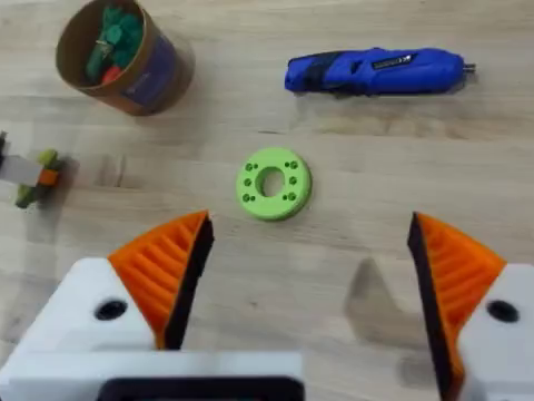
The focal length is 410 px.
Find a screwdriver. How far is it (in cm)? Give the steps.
Pixel: (376, 72)
Edges: (286, 71), (466, 71)
Size in pixels = 466 − 286 = 180 px
True size ≈ 20.6 cm
Depth = focal length × true size ÷ size in pixels = 410 × 20.6 ÷ 180 = 46.9 cm
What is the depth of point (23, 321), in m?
0.566
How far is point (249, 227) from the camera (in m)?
0.499
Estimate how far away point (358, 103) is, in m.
0.498
